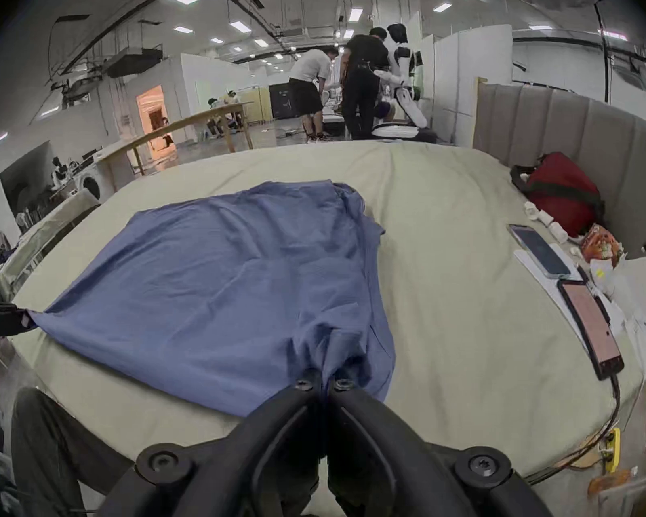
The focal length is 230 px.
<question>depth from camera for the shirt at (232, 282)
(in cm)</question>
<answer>around 24.4 centimetres</answer>
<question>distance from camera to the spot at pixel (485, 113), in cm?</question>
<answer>around 70.1 centimetres</answer>
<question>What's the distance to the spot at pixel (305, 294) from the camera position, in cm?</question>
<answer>around 21.9 centimetres</answer>
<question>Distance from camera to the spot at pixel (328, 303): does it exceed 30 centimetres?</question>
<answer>no</answer>
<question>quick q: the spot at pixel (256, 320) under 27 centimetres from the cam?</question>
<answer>yes</answer>
